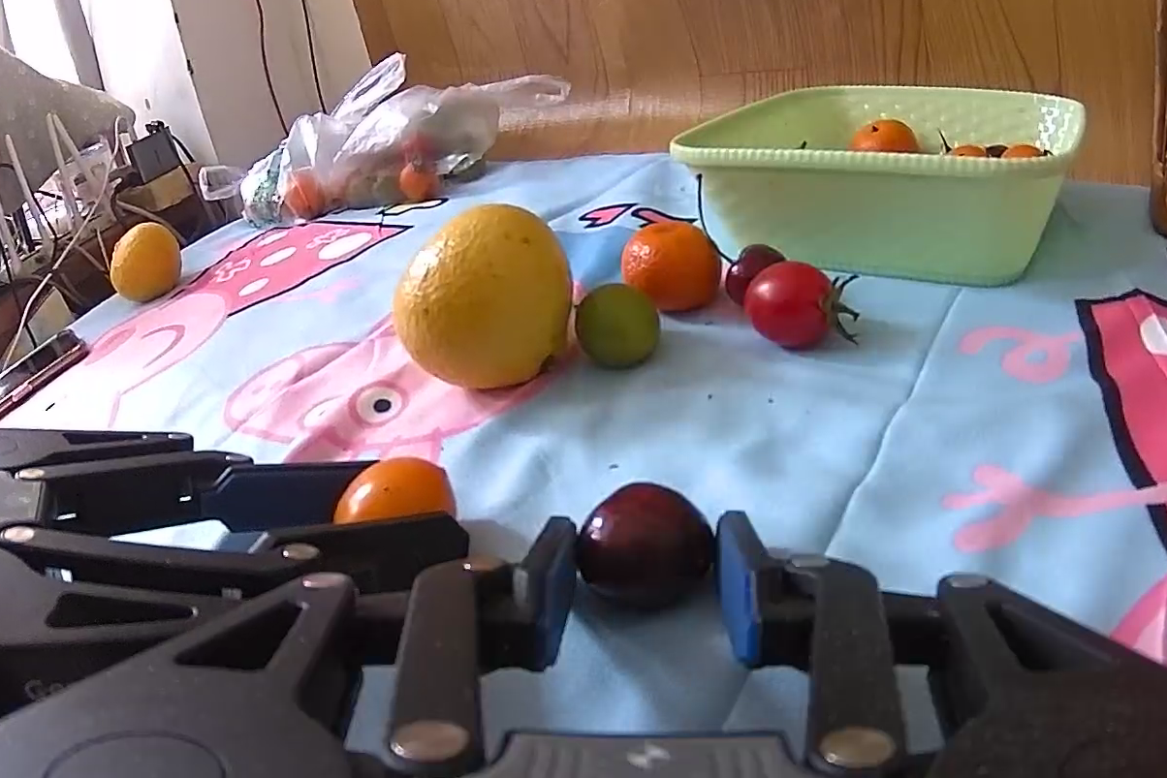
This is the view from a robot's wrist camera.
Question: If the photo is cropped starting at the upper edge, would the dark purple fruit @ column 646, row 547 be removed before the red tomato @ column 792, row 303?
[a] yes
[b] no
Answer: [b]

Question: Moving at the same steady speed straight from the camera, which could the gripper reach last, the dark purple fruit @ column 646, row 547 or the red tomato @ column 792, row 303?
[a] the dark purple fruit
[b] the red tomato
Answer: [b]

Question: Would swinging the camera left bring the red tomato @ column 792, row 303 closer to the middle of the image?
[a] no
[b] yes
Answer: [a]

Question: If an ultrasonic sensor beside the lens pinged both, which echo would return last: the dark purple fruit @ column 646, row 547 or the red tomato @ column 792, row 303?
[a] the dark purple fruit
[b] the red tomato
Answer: [b]

